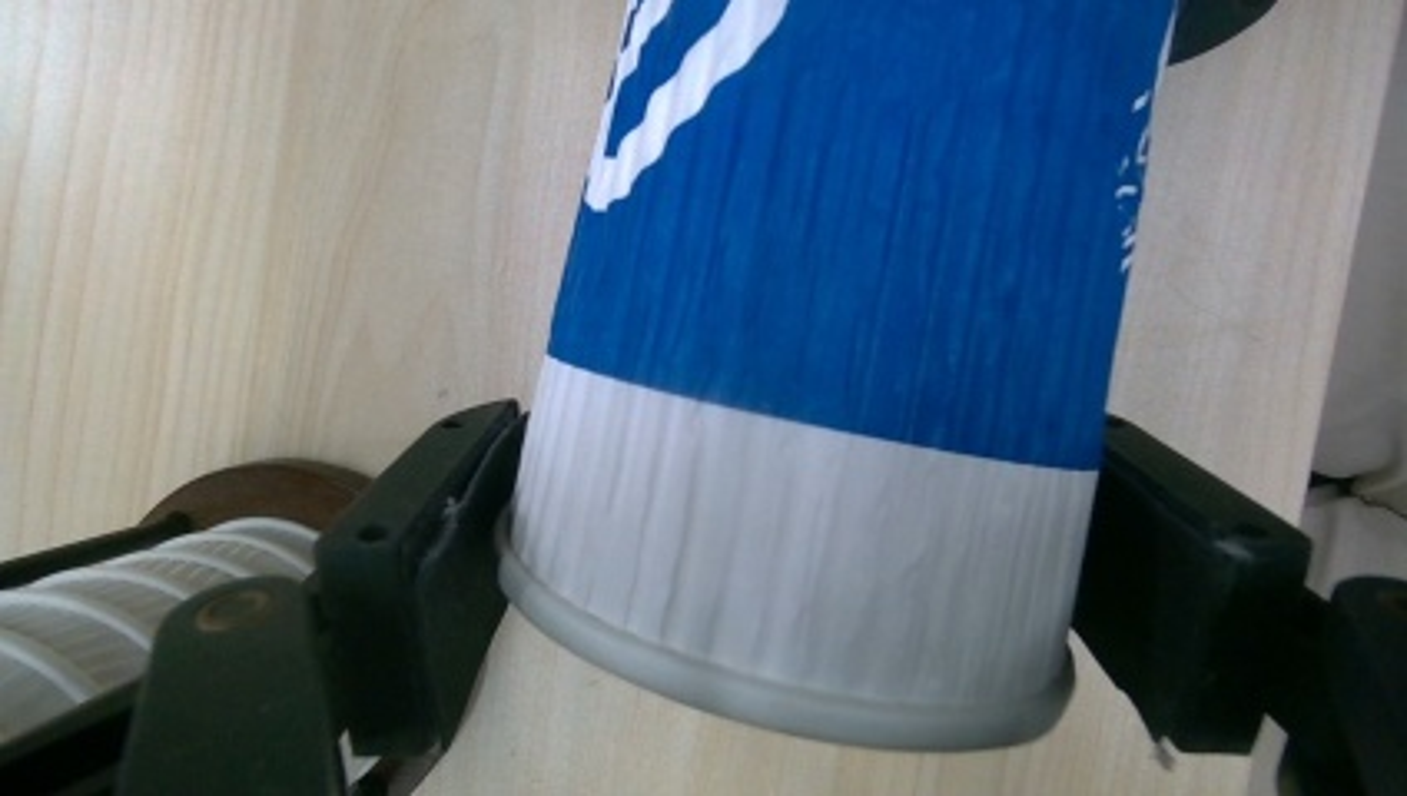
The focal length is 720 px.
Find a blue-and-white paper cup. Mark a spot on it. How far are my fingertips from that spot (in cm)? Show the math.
Where the fingertips would meet: pixel (765, 446), depth ≈ 11.4 cm
Blue-and-white paper cup: pixel (798, 522), depth ≈ 5.9 cm
Forward = object depth - fingertip depth = 5.9 - 11.4 = -5.5 cm
Right of the fingertips ≈ -0.2 cm
Down from the fingertips ≈ 0.3 cm
Distance = sqrt(forward^2 + right^2 + down^2) = sqrt((-5.5)^2 + (-0.2)^2 + 0.3^2) = 5.5 cm
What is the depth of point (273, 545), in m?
0.18
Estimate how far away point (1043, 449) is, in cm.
6.2
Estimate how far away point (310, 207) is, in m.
0.20
